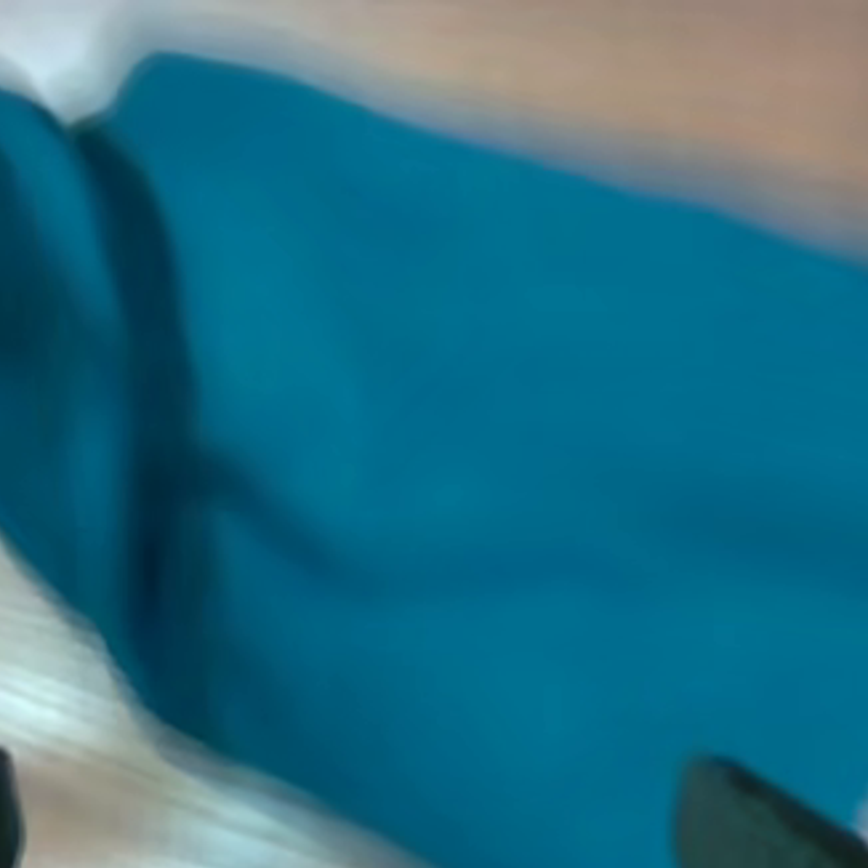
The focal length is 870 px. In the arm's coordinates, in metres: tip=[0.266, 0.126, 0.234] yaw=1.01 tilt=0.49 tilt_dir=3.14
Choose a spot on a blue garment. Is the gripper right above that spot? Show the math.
Blue garment: pixel (523, 483)
Spot straight below the gripper: (541, 556)
Gap right in the image ≈ -0.007 m
Gap up in the image ≈ 0.028 m
Image right, in the arm's axes = (cos(yaw), sin(yaw)) = (cos(1.01), sin(1.01)) = (0.532, 0.847)
Image up, in the arm's axes = (-sin(yaw), cos(yaw)) = (-0.847, 0.532)
Move = gap right · image right + gap up · image up = -0.007 · (0.532, 0.847) + 0.028 · (-0.847, 0.532) = (-0.027, 0.009) m
Target = tip + move = (0.266, 0.126) + (-0.027, 0.009) = (0.239, 0.135) m
Length of the move = √((-0.027)² + 0.009²) = 0.028 m
Lined up (within 0.02 m)? 0.028 ≥ 0.02, so no
